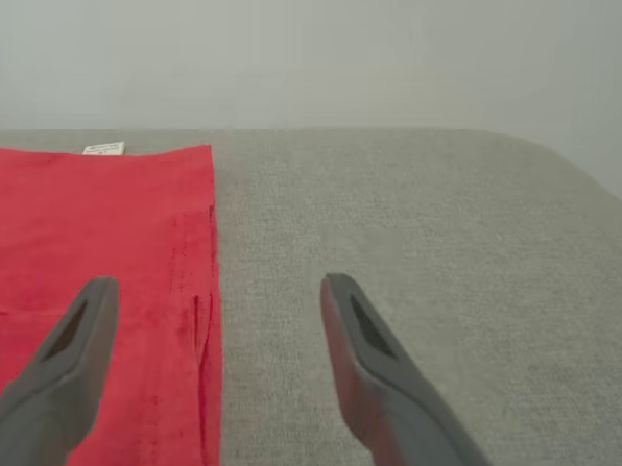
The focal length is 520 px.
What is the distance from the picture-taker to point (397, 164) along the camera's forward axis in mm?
346

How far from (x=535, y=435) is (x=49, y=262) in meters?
0.198

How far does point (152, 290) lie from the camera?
20.4 centimetres

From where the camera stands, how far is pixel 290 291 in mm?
222

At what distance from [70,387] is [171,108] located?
456 mm

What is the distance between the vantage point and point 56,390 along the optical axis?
0.248 feet

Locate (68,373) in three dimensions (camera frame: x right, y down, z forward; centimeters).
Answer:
(-4.0, 2.4, 7.9)

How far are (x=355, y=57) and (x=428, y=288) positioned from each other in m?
0.321

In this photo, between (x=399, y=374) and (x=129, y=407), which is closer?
(x=399, y=374)

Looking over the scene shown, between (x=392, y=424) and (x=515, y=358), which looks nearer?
(x=392, y=424)

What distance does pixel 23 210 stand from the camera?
235 millimetres

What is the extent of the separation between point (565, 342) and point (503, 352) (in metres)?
0.029

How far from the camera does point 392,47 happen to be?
1.636 ft

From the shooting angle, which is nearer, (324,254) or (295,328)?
(295,328)

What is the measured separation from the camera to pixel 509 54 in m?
0.516

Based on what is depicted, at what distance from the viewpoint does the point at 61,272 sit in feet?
0.660

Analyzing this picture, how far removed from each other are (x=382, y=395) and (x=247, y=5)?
445 mm

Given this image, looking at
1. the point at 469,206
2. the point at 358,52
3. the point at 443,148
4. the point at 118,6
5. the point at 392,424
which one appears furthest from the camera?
the point at 358,52

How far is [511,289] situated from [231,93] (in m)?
0.343

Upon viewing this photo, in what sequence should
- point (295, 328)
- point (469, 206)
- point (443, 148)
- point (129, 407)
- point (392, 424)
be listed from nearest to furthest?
point (392, 424) → point (129, 407) → point (295, 328) → point (469, 206) → point (443, 148)

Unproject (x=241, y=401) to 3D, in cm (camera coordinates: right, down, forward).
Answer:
(-2.4, 5.9, 17.2)

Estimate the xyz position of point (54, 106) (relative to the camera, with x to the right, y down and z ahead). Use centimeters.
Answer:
(-24.9, -12.4, 47.9)

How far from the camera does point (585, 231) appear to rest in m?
0.307
